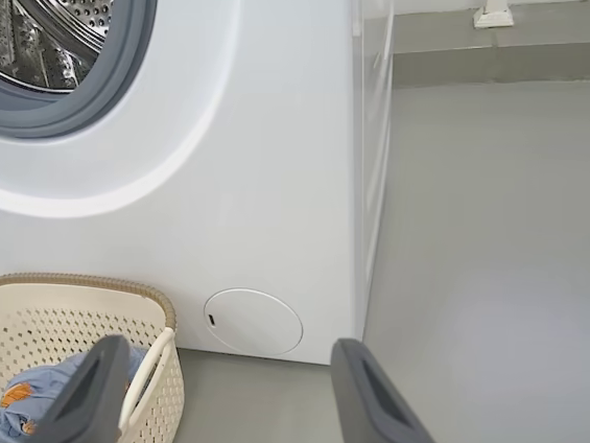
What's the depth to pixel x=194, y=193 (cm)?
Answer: 42.7 cm
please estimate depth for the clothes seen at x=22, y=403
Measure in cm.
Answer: 42.8 cm
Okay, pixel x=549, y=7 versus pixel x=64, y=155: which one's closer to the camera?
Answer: pixel x=64, y=155
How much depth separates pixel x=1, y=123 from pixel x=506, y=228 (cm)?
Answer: 28.0 cm
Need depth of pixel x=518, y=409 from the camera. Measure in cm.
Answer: 50.2 cm
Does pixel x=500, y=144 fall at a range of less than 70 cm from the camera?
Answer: nope
